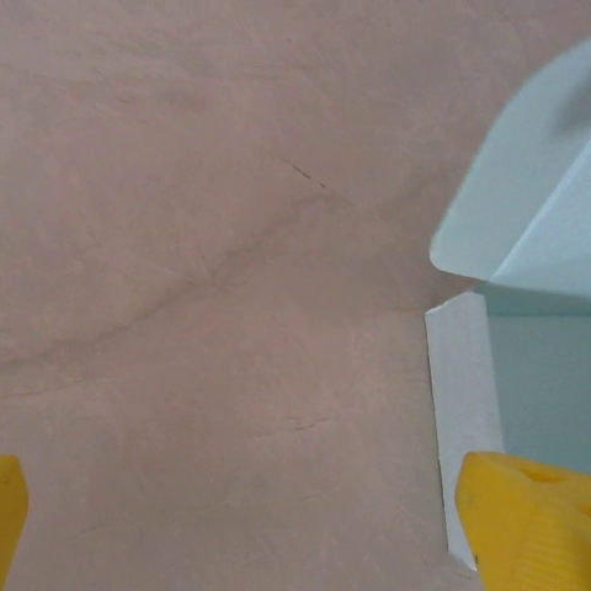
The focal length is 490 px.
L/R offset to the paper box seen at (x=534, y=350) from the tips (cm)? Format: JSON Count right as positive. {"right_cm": 13.5}
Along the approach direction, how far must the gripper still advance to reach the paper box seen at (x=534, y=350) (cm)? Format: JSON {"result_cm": 11.7}
